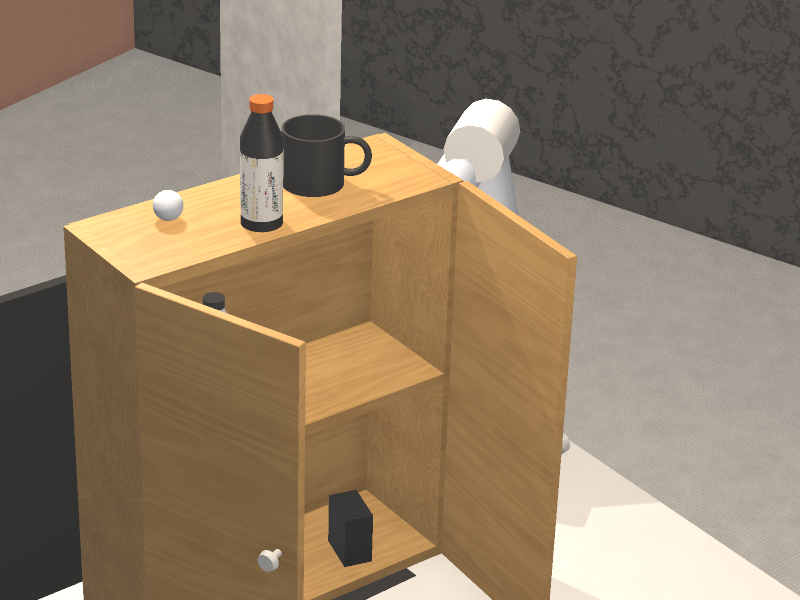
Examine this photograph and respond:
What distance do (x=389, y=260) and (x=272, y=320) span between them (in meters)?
0.189

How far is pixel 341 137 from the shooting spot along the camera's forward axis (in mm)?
2856

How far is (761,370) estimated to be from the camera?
17.493 ft

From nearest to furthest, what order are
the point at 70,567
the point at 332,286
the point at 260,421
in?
the point at 260,421 → the point at 332,286 → the point at 70,567

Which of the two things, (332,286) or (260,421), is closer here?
(260,421)

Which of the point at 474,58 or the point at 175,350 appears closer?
the point at 175,350

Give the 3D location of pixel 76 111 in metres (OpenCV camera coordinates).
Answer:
(-0.974, -0.568, 6.517)

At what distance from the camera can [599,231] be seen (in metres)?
5.944

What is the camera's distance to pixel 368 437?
3.292 metres

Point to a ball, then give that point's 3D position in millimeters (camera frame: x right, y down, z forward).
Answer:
(168, 205), at (-297, -121, 2778)

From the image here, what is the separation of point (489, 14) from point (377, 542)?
308.5 cm

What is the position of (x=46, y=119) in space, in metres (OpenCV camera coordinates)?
(-1.056, -0.539, 6.462)

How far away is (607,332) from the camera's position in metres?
5.470

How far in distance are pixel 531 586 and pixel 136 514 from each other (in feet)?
1.885

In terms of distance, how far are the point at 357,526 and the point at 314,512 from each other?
16.1 cm

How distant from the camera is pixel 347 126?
6.482 meters

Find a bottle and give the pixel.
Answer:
(261, 168)

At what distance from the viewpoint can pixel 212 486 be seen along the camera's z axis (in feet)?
8.936

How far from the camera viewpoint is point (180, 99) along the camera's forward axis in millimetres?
6615
